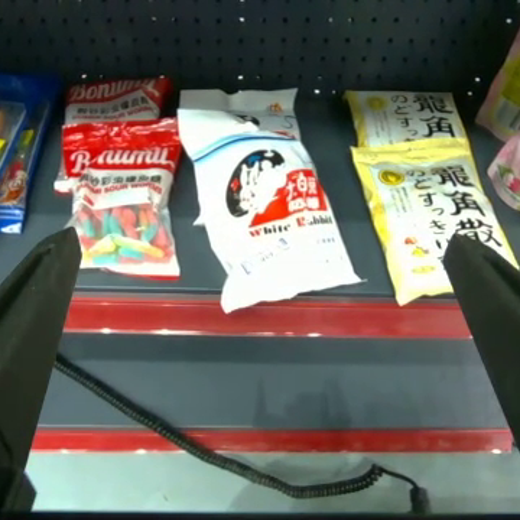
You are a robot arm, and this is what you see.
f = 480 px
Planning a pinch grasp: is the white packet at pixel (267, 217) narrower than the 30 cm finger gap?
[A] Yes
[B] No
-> [A]
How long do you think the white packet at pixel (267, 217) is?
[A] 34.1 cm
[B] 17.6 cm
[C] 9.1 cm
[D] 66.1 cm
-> [B]
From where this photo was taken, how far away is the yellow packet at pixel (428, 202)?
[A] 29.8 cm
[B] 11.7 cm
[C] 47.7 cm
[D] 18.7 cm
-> [C]
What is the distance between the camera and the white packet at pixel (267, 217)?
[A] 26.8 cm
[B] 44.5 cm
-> [B]
